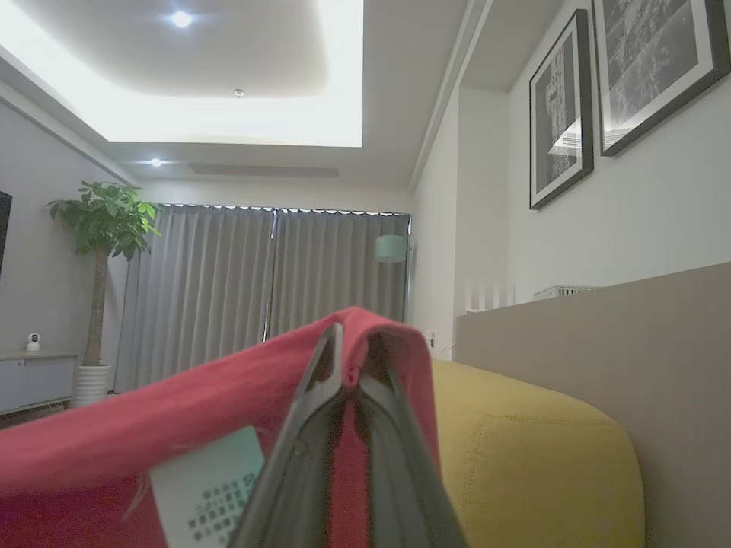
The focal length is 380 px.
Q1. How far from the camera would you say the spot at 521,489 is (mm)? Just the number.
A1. 545

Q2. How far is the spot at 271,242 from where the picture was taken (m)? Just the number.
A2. 4.05

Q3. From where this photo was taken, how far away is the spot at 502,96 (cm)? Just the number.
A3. 221

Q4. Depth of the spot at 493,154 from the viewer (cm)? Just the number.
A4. 214

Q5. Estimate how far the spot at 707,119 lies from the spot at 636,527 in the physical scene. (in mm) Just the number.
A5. 903

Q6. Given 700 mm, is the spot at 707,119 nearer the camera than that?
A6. No.

